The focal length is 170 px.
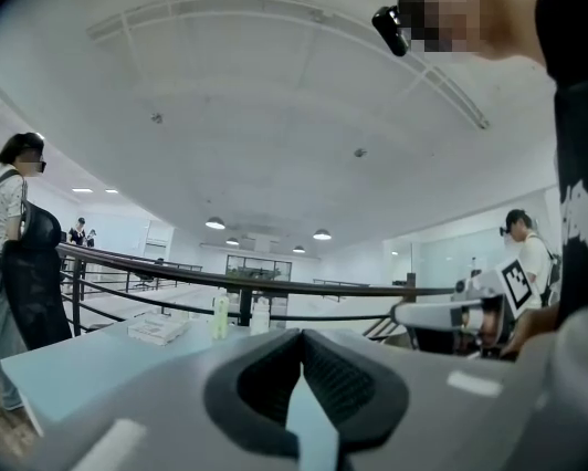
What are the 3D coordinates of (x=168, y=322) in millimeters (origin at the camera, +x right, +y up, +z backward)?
(-560, -375, -582)

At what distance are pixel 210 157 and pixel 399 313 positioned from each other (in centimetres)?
441.5

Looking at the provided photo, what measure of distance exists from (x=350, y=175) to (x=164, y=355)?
168.15 inches

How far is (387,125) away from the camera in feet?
7.78

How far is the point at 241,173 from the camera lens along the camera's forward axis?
13.434ft

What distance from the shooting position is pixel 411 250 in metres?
4.49

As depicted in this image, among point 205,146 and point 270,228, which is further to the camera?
point 270,228

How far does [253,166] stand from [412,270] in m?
5.28

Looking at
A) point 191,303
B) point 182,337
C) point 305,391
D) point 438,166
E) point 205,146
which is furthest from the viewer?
point 191,303

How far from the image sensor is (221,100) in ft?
7.21

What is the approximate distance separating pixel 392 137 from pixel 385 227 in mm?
2125

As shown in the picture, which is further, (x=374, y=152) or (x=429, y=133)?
(x=374, y=152)

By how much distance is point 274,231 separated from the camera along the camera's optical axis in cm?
751.1

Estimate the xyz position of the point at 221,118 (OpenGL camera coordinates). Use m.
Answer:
(-1.294, 2.111, -2.566)

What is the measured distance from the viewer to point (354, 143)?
2904 mm

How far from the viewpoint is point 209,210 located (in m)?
6.07

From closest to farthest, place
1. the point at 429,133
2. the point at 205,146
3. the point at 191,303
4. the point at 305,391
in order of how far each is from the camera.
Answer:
the point at 305,391 < the point at 429,133 < the point at 205,146 < the point at 191,303

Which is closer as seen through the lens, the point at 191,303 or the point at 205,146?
the point at 205,146

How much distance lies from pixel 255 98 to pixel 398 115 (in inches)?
89.21

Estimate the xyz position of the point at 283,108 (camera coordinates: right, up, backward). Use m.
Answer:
(-0.176, 2.068, -2.387)

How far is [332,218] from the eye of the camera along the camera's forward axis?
19.720 ft

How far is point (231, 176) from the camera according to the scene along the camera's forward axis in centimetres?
424.2

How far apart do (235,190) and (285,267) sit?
13.305 ft
